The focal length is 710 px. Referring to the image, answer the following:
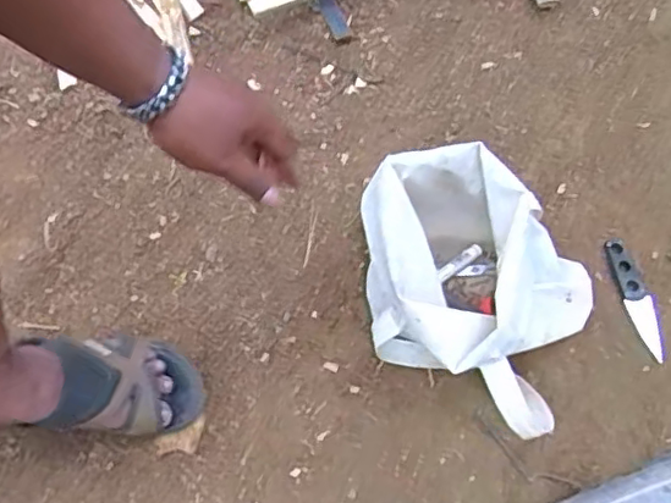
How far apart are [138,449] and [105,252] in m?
0.249

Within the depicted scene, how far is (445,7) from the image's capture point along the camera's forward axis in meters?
1.026

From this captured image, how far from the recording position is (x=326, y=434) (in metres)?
0.785

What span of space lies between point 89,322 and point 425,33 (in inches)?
23.84

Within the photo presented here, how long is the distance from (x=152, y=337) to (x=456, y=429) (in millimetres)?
368

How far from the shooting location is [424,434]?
770 mm

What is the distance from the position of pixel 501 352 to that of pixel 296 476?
0.866 feet

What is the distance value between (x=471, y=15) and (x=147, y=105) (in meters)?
0.685

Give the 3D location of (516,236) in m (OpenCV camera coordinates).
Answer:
(0.195, -0.016, 0.754)

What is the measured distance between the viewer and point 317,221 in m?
0.895

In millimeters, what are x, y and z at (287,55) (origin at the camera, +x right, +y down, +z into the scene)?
(-67, -278, 1002)

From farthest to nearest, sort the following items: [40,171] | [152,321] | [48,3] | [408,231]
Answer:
[40,171]
[152,321]
[408,231]
[48,3]

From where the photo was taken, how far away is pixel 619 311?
32.29 inches

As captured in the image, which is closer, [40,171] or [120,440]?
[120,440]

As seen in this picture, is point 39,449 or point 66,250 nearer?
point 39,449

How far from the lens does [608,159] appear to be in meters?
0.911

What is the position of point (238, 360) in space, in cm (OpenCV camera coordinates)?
(-11.3, 12.9, 83.3)

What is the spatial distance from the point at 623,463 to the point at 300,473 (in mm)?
349

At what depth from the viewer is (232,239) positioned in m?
0.882

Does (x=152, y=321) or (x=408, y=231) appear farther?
(x=152, y=321)

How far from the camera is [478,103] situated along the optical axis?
0.957 m

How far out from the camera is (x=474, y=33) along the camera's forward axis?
39.56 inches

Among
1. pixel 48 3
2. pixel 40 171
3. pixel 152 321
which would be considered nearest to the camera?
pixel 48 3
